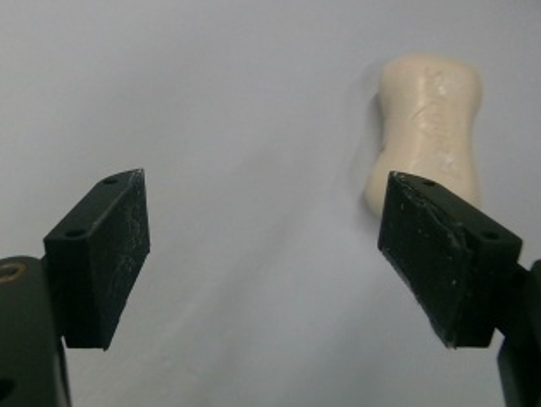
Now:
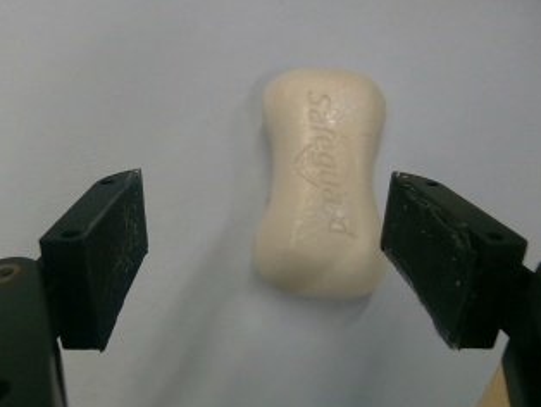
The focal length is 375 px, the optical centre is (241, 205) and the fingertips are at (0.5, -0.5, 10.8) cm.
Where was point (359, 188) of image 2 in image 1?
[463, 144]
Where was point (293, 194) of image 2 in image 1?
[409, 142]
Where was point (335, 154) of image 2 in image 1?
[446, 116]
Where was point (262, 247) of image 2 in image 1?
[378, 181]
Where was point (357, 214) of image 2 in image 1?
[462, 162]
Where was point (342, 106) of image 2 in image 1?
[453, 81]
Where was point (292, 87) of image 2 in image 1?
[410, 64]
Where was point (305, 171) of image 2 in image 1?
[421, 126]
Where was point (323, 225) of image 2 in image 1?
[434, 166]
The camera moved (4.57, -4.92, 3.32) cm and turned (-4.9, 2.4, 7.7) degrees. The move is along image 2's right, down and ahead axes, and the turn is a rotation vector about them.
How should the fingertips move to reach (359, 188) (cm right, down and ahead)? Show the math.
Match in image 1: (463, 144)
Lens distortion: small
Corrected for the turn = (463, 144) rotated by (4.9, -2.4, -7.7) degrees = (434, 84)
Parallax in y = 84 - 188 = -104 px
Pixels from centre = 84 - 205 = -121 px
Depth = (focal length * move down - pixels from centre * move ahead) / parallax = (375 * (-4.92) - (-121) * 3.32) / (-104) = (-1845 - (-401.72)) / (-104) = -1443.28 / (-104) = 13.9 cm
Right of the camera = (x - centre x) * depth / focal length = (359 - 241) * 13.9 / 375 = 4.4 cm
Down from the camera = (y - centre y) * depth / focal length = (188 - 205) * 13.9 / 375 = -0.6 cm
From the fingertips = (right, down, depth) - fingertips = (4.4, -0.6, 13.9) - (0.5, -0.5, 10.8) = (3.9, -0.1, 3.1) cm
Between the fingers? no
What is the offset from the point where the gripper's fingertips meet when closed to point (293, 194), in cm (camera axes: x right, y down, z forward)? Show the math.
Match in image 1: (409, 142)
Lens distortion: small
Corrected for the turn = (409, 142) rotated by (4.9, -2.4, -7.7) degrees = (382, 89)
Parallax in y = 89 - 194 = -105 px
Pixels from centre = 89 - 205 = -116 px
Depth = (focal length * move down - pixels from centre * move ahead) / parallax = (375 * (-4.92) - (-116) * 3.32) / (-105) = (-1845 - (-385.12)) / (-105) = -1459.88 / (-105) = 13.9 cm
Right of the camera = (x - centre x) * depth / focal length = (293 - 241) * 13.9 / 375 = 1.9 cm
Down from the camera = (y - centre y) * depth / focal length = (194 - 205) * 13.9 / 375 = -0.4 cm
From the fingertips = (right, down, depth) - fingertips = (1.9, -0.4, 13.9) - (0.5, -0.5, 10.8) = (1.4, 0.1, 3.1) cm
Between the fingers? no
